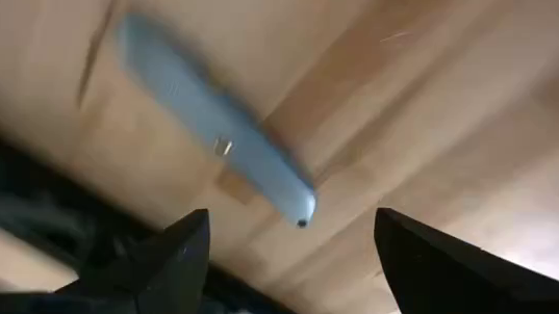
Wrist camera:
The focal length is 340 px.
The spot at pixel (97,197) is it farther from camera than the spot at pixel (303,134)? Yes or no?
Yes
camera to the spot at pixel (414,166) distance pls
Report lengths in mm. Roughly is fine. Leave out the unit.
187
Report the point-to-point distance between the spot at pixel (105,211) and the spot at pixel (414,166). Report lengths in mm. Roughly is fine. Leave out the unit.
201
